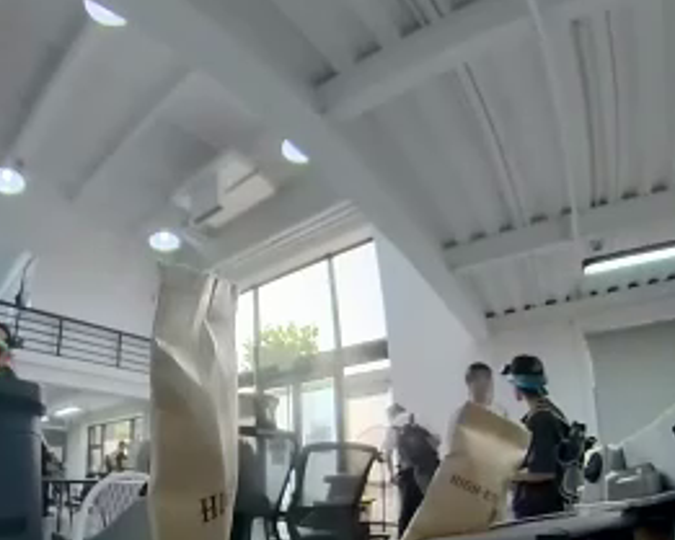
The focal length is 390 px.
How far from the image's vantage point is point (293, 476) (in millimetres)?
1635

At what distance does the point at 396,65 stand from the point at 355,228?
14.781ft

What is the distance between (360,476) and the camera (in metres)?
1.943

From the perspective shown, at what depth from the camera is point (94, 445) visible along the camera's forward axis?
5.404 m

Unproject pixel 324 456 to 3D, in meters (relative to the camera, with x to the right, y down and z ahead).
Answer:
(-0.023, 0.876, 1.763)

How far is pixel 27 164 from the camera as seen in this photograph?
486.2cm

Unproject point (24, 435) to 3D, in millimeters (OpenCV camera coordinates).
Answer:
(-656, 323, 596)

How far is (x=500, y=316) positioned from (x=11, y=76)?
6.725 metres

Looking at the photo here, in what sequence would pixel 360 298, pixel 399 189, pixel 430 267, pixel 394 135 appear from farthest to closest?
pixel 360 298 → pixel 430 267 → pixel 399 189 → pixel 394 135

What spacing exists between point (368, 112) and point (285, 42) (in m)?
0.647

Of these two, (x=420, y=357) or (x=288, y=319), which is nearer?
(x=420, y=357)

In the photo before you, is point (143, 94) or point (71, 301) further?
point (71, 301)

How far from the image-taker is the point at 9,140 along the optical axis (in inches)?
175.34

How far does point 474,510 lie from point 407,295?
5686mm

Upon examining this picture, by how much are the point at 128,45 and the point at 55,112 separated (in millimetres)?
1450

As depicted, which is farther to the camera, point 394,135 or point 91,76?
point 91,76

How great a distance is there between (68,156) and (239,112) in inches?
101.80

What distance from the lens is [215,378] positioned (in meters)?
0.070

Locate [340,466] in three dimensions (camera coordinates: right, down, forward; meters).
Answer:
(0.059, 0.974, 1.856)

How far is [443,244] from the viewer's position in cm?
369.3

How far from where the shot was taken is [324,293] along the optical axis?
6666mm

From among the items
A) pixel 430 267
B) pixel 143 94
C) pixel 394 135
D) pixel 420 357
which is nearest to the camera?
pixel 394 135

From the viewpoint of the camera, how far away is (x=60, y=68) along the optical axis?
12.785 feet
